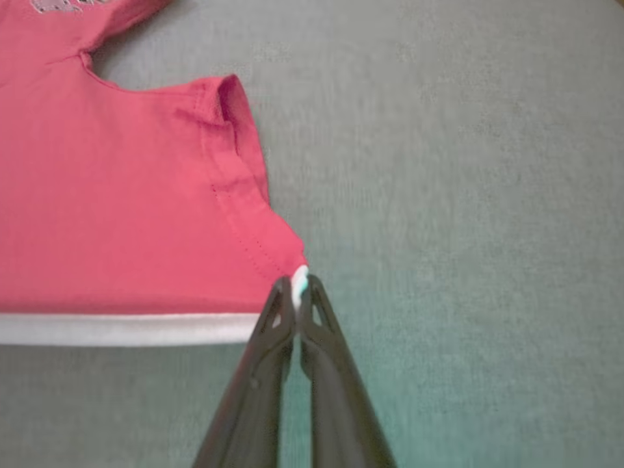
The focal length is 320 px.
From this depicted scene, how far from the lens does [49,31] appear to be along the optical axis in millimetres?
222

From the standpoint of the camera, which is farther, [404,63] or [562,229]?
[404,63]

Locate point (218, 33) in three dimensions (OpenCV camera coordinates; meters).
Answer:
(-0.070, -0.148, 0.243)

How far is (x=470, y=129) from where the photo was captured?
21.1 cm

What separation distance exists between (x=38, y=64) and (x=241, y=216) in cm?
18.5

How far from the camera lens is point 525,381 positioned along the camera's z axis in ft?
0.49

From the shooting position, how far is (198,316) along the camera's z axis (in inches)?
5.63

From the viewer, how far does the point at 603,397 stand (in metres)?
0.15

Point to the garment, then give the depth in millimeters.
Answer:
(70, 260), 153 millimeters

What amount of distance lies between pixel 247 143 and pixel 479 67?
177mm

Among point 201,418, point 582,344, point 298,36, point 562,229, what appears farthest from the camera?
point 298,36

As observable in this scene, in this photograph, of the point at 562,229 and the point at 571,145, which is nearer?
the point at 562,229

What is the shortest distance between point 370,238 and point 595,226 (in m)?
0.13

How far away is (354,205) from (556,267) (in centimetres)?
11.2

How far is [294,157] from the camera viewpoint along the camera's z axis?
7.52 inches

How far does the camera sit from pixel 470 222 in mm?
181

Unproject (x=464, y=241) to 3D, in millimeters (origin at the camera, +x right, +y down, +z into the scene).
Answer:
(81, 4, 176)

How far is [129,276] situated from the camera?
151 millimetres
